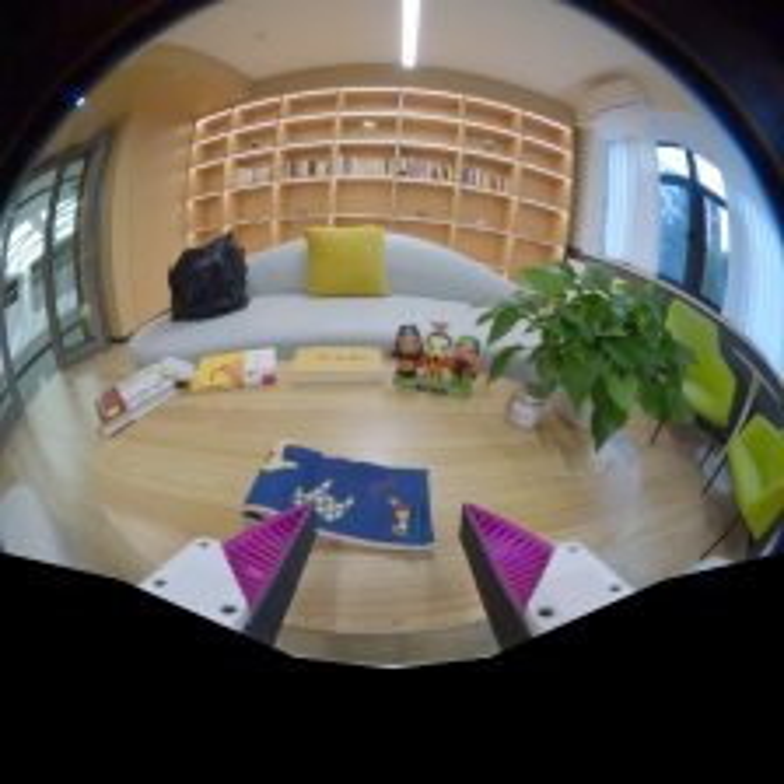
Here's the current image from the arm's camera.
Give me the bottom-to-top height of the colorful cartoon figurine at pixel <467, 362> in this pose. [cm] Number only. 10.8
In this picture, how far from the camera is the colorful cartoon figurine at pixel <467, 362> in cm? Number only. 62.3
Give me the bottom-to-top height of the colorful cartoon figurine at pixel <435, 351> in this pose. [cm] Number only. 12.1
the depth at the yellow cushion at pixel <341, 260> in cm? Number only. 137.8
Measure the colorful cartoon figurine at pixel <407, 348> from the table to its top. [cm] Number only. 11.5
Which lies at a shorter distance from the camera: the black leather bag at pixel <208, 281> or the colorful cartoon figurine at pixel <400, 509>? colorful cartoon figurine
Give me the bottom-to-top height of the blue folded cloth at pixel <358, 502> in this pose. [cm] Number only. 3.7
